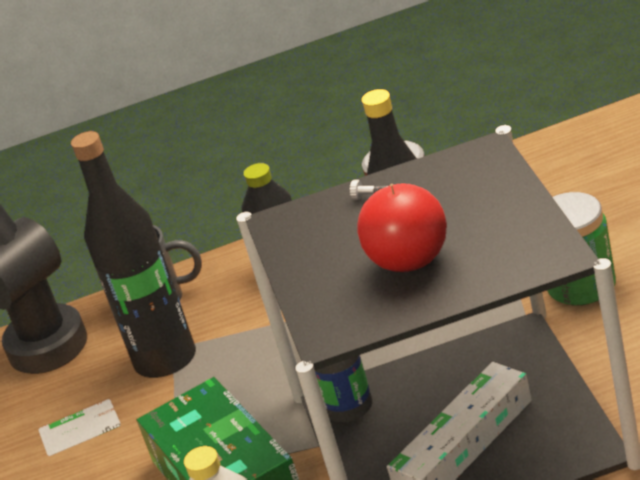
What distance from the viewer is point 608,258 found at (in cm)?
178.3

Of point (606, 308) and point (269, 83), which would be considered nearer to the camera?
point (606, 308)

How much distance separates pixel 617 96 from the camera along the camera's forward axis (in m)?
3.791

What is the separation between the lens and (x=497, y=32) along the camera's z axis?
417.3cm

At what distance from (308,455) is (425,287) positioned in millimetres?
308

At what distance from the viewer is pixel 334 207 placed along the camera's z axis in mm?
1624

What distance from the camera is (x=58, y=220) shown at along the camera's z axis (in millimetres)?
3917

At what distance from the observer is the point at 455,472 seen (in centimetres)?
161.0

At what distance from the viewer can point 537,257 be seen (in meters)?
1.480

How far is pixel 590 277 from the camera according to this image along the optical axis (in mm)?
1776

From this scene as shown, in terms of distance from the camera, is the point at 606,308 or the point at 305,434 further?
the point at 305,434

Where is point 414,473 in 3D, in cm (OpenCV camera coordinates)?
(9.1, 22.4, 157.8)

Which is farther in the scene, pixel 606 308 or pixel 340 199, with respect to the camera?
pixel 340 199

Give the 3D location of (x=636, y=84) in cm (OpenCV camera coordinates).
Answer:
(73.5, -36.1, 381.4)

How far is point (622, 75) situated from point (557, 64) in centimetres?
18.0

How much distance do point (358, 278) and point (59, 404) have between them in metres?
0.513

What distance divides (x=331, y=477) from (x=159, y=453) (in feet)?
0.860
